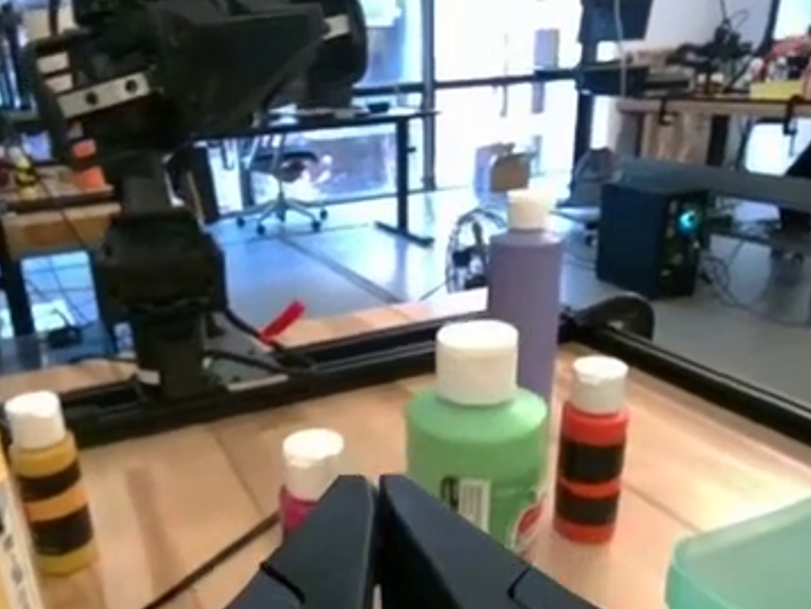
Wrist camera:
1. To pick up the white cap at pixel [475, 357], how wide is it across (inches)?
1.0 inches.
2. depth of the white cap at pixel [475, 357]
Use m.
0.245 metres.
